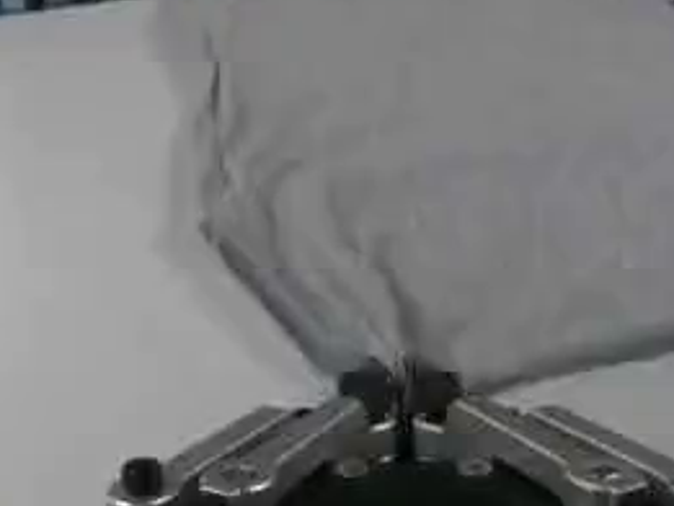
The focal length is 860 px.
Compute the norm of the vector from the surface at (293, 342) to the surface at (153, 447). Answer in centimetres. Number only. 5.1
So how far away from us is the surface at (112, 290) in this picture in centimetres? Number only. 27.7
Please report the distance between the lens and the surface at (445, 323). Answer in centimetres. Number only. 25.4
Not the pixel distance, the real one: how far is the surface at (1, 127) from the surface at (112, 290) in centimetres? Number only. 14.4
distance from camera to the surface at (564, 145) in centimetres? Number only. 33.8
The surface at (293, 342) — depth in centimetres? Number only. 25.1
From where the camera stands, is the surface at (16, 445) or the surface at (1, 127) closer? surface at (16, 445)
